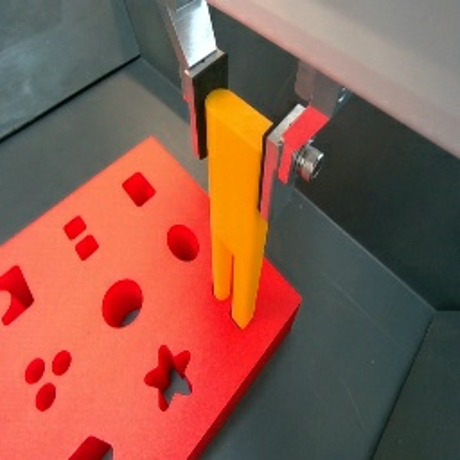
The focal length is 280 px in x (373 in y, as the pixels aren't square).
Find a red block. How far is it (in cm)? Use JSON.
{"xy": [106, 295], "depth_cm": 25.3}
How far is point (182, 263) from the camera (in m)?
0.267
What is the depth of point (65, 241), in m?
0.276
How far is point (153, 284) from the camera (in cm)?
25.6
